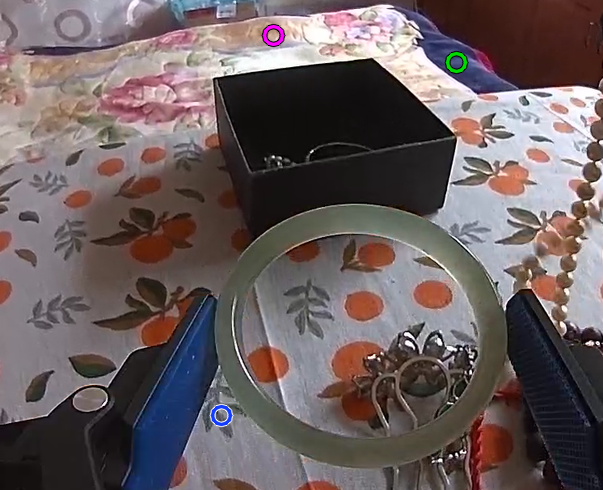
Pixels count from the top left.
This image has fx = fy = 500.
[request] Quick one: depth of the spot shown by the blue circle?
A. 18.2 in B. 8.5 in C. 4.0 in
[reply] B. 8.5 in
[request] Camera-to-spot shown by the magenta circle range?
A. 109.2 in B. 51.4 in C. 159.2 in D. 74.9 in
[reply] B. 51.4 in
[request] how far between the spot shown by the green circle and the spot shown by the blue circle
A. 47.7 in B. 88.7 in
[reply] A. 47.7 in
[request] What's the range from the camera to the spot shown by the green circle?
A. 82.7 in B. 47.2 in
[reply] B. 47.2 in
